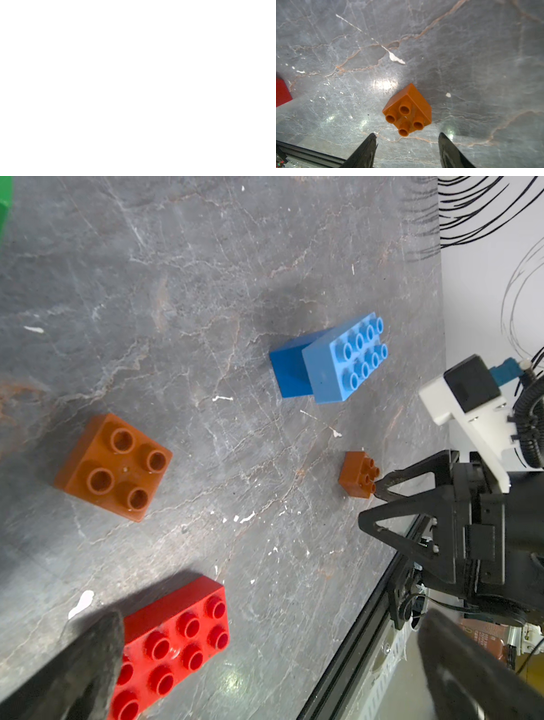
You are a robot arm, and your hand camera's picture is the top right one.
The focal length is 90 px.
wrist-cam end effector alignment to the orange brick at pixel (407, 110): Left 0.0 cm, up 3.7 cm
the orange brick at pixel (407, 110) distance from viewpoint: 7.4 cm
